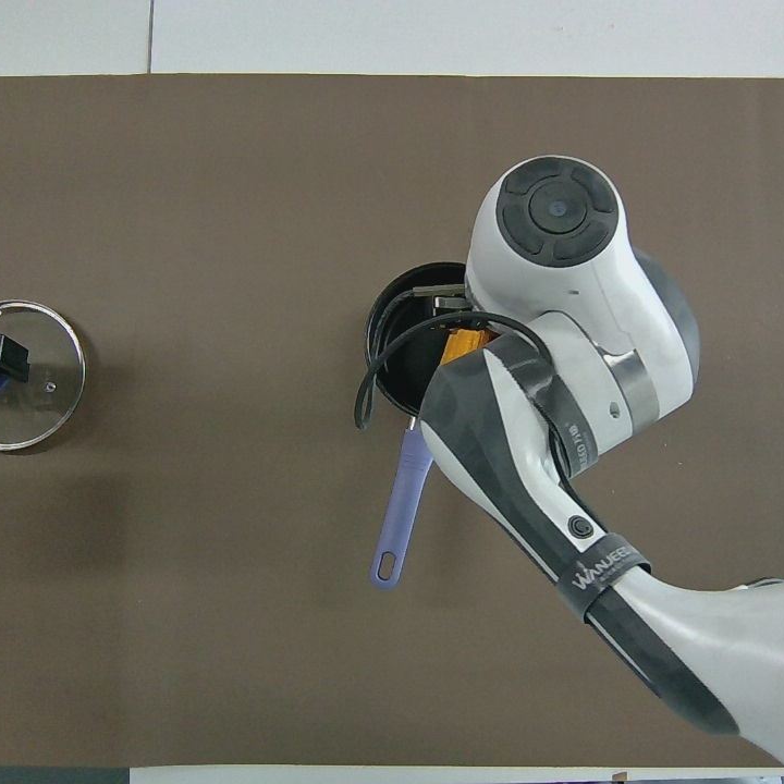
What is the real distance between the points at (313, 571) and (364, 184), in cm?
45.2
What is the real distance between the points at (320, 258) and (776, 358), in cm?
54.1
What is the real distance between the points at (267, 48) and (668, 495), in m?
0.716
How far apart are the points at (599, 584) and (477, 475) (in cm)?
9.1
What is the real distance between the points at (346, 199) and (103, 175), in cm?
28.9
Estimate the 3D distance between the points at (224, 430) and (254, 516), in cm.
10.3
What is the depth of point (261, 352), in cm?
86.0
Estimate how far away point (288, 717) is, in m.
0.818
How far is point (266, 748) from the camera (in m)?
0.815
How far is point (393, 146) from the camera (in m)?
0.886
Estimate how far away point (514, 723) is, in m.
0.815
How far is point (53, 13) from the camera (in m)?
0.916
